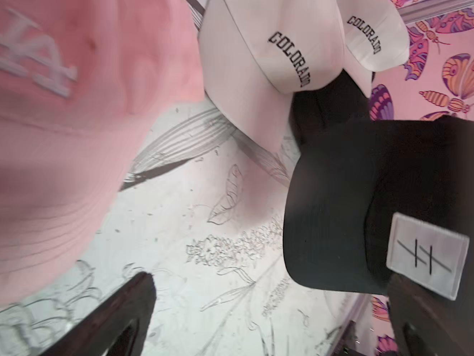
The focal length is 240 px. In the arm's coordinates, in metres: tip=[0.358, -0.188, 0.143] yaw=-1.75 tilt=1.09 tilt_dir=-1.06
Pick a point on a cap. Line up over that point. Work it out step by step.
Cap: at (70, 57)
Going straight down, the gripper lands at: (115, 242)
Gap right in the picture: about -0.049 m
Gap up in the picture: about 0.092 m
Picture right, in the arm's axes = (cos(yaw), sin(yaw)) = (cos(-1.75), sin(-1.75)) = (-0.178, -0.984)
Picture up, in the arm's axes = (-sin(yaw), cos(yaw)) = (0.984, -0.178)
Move = gap right * picture right + gap up * picture up = -0.049 * (-0.178, -0.984) + 0.092 * (0.984, -0.178) = (0.099, 0.032) m
Target = tip + move = (0.358, -0.188) + (0.099, 0.032) = (0.457, -0.156) m
Distance to move = sqrt(0.099^2 + 0.032^2) = 0.104 m
Lined up to begin with (within 0.02 m)? 0.104 >= 0.02, so no
